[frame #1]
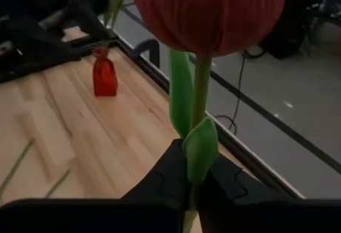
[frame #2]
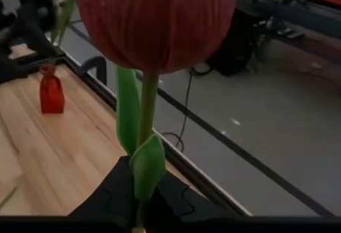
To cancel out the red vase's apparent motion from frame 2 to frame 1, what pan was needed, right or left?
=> Right.
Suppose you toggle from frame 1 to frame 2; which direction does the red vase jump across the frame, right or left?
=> Left.
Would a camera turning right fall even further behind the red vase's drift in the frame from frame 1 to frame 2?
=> Yes.
